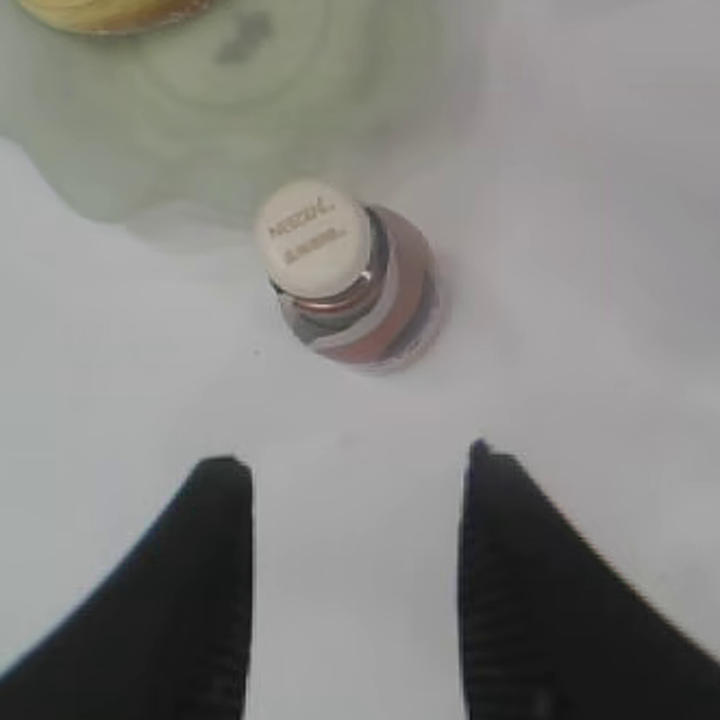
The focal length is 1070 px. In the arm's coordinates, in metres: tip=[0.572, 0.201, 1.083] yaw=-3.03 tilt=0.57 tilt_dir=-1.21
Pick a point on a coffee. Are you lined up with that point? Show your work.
Coffee: pixel (351, 281)
Where the gripper would land: (469, 470)
Error right in the image ≈ -0.026 m
Error up in the image ≈ 0.054 m
Image right, in the arm's axes = (cos(yaw), sin(yaw)) = (cos(-3.03), sin(-3.03)) = (-0.994, -0.111)
Image up, in the arm's axes = (-sin(yaw), cos(yaw)) = (0.111, -0.994)
Move = error right × image right + error up × image up = -0.026 × (-0.994, -0.111) + 0.054 × (0.111, -0.994) = (0.032, -0.051) m
Goal = tip + move = (0.572, 0.201) + (0.032, -0.051) = (0.604, 0.150) m
Length of the move = √(0.032² + (-0.051)²) = 0.060 m
Lined up (within 0.02 m)? 0.060 ≥ 0.02, so no
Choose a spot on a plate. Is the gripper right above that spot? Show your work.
Plate: pixel (77, 92)
Where the gripper would land: (469, 470)
Error right in the image ≈ -0.167 m
Error up in the image ≈ 0.161 m
Image right, in the arm's axes = (cos(yaw), sin(yaw)) = (cos(-3.03), sin(-3.03)) = (-0.994, -0.111)
Image up, in the arm's axes = (-sin(yaw), cos(yaw)) = (0.111, -0.994)
Move = error right × image right + error up × image up = -0.167 × (-0.994, -0.111) + 0.161 × (0.111, -0.994) = (0.184, -0.141) m
Goal = tip + move = (0.572, 0.201) + (0.184, -0.141) = (0.756, 0.060) m
Length of the move = √(0.184² + (-0.141)²) = 0.232 m
Lined up (within 0.02 m)? 0.232 ≥ 0.02, so no
